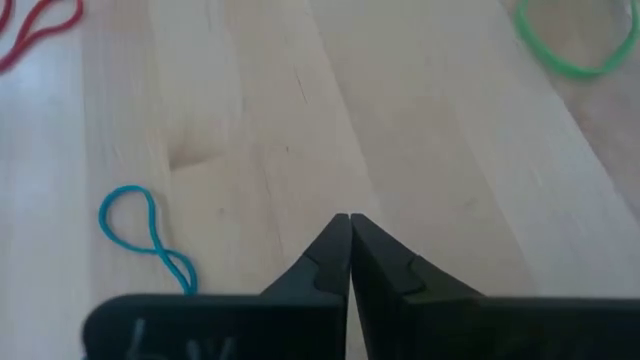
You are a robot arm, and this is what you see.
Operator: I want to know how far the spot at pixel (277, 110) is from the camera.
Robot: 16.6 centimeters
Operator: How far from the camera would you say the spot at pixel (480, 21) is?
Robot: 16.5 centimeters
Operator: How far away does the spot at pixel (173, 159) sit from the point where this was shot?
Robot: 16.6 centimeters
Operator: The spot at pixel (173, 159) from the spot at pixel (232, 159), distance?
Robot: 3.2 centimeters
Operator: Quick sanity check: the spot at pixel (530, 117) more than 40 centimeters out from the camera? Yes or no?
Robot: No
